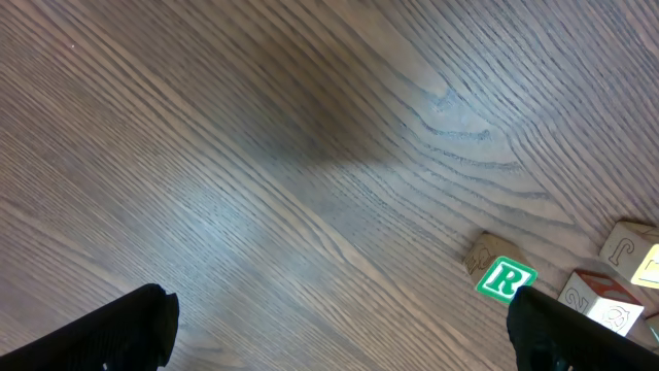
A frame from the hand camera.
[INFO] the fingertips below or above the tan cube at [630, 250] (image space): below
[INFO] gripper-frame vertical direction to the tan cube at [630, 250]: down
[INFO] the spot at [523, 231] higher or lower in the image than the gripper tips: higher
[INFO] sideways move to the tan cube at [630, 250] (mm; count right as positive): 192
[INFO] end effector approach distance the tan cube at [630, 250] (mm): 101
